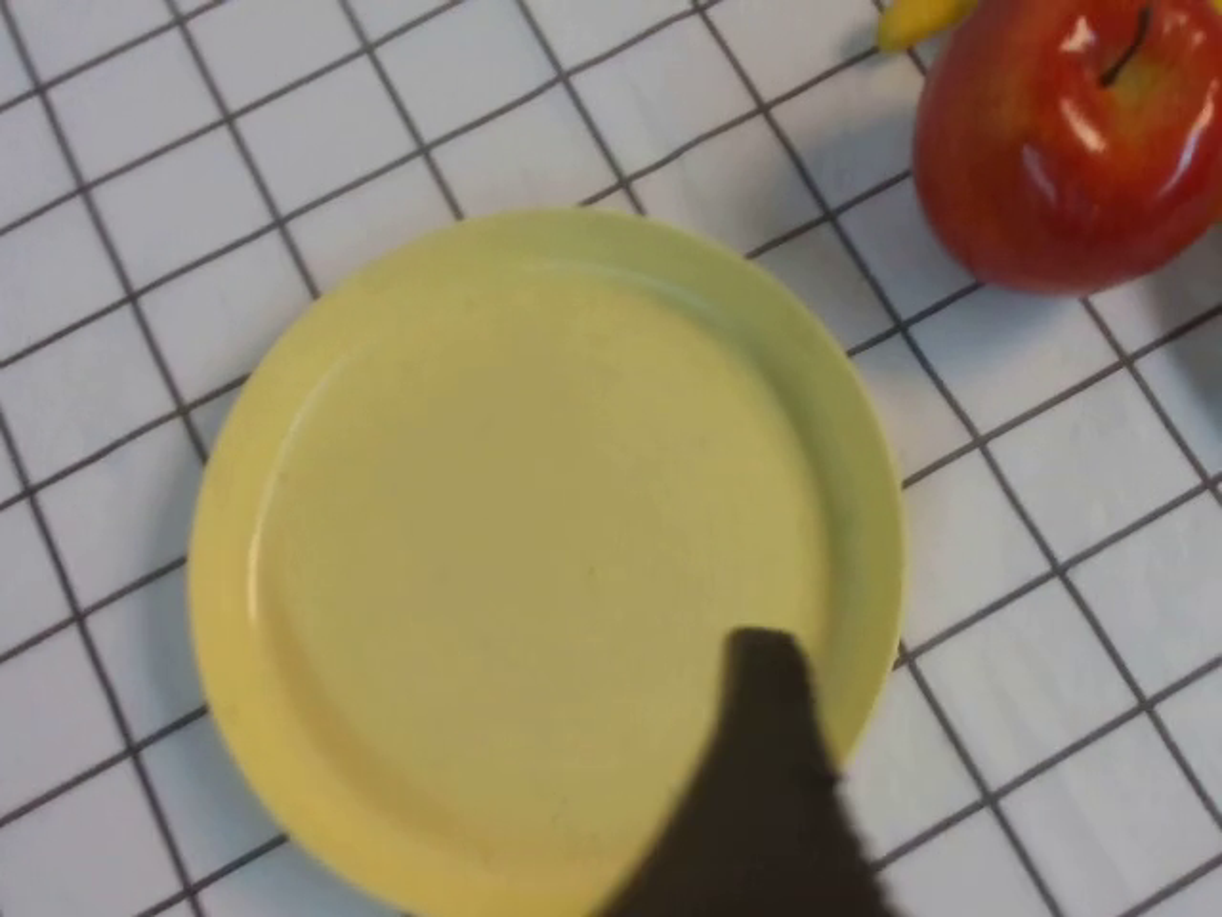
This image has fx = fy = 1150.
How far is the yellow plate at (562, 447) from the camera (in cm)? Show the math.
Actual size ≈ 18.8 cm
Edge pixels: (230, 743), (846, 363)
Apparent size = √((846 − 230)² + (743 − 363)²) = 724 px
Depth = focal length × actual size / apparent size = 1150 × 18.8 / 724 = 29.9 cm
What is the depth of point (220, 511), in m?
0.31
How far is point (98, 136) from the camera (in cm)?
36.4
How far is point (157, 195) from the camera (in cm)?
35.7
